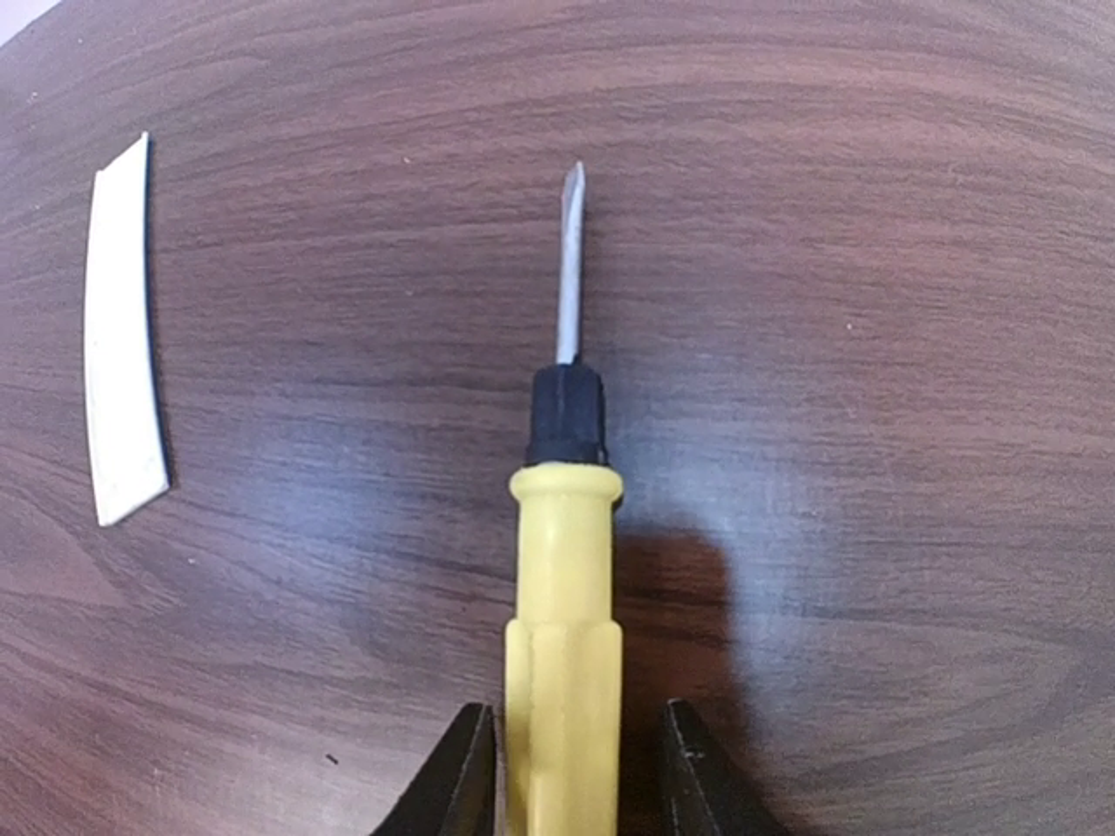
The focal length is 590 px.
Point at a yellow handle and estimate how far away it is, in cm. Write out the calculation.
Pixel: (563, 634)
Endpoints: (507, 649), (621, 649)
Span in pixels = 621 - 507 = 114 px
True span ≈ 1.8 cm
Distance from the camera = focal length * true span / span in pixels = 590 * 1.8 / 114 = 9.3 cm
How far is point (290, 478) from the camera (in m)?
0.121
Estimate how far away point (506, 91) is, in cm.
14.4
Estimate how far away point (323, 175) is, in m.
0.146
